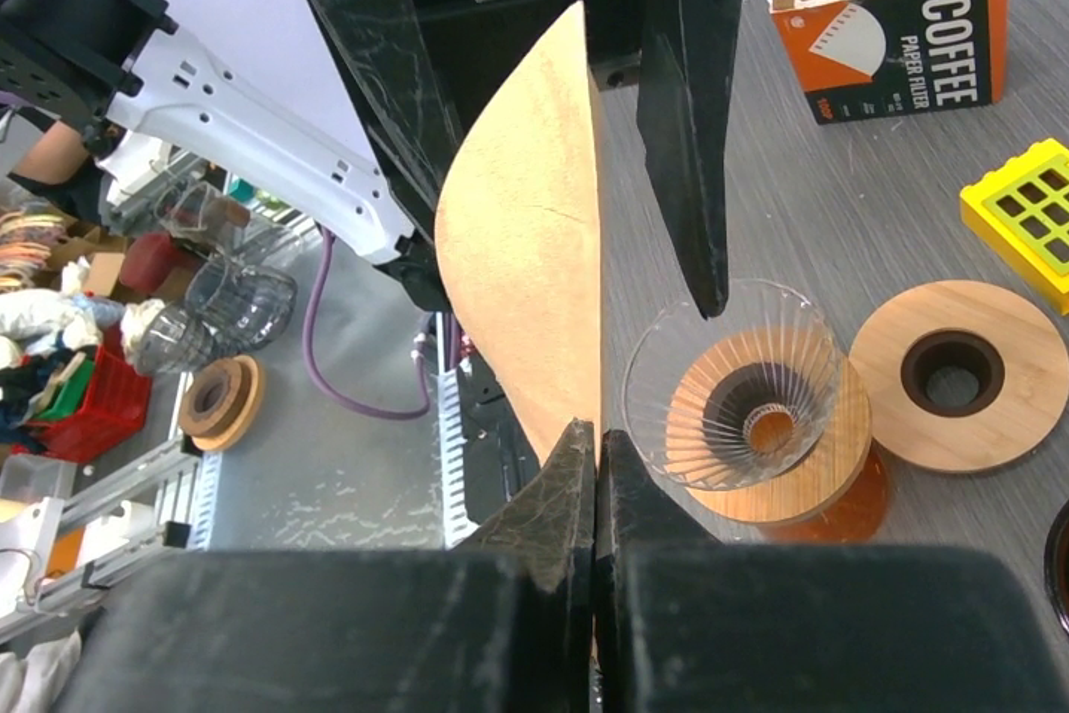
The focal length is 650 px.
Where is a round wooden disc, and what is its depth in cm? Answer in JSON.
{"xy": [968, 438], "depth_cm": 36.9}
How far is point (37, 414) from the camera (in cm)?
241.2
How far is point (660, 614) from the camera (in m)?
0.04
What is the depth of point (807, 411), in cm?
30.0
